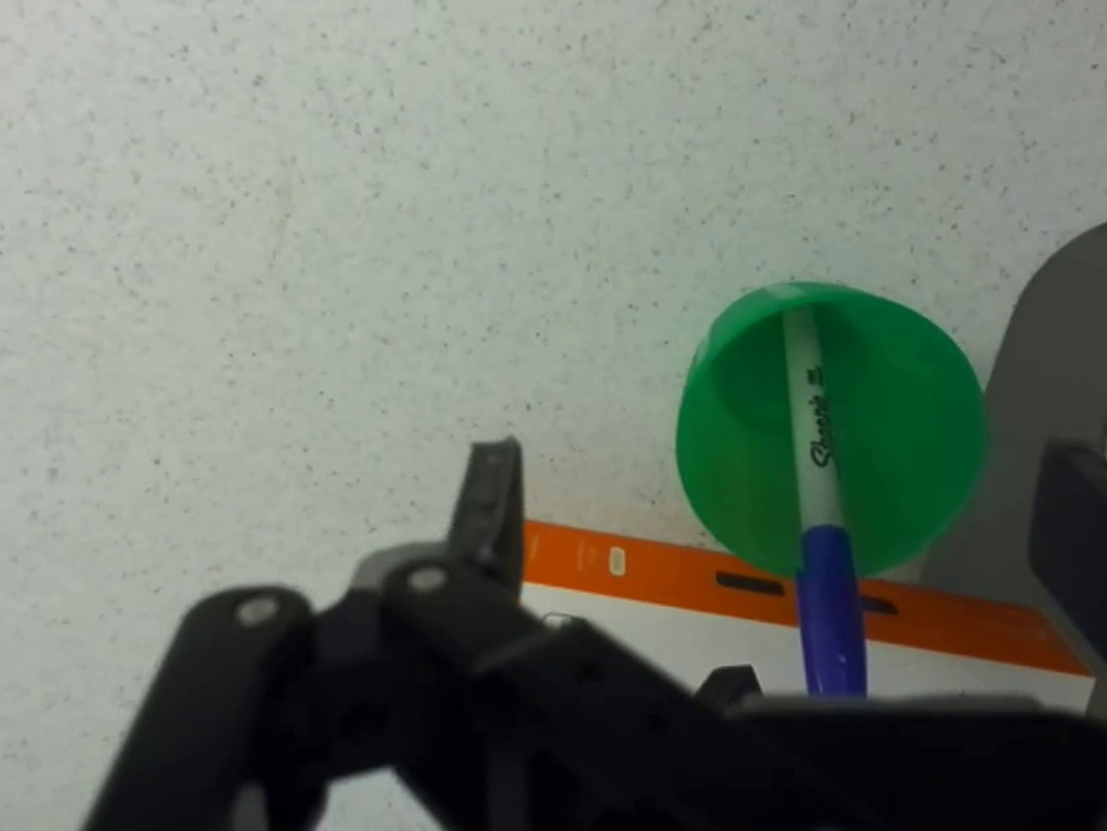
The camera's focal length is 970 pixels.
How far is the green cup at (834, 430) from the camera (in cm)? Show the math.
Actual size: about 7.7 cm
Edge pixels: (676, 430), (985, 430)
Size in the image = 985 - 676 = 309 px
Depth = focal length * actual size / size in the image = 970 * 7.7 / 309 = 24.2 cm
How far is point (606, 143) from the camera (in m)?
0.309
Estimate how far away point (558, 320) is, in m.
0.325
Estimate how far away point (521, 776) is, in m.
0.097
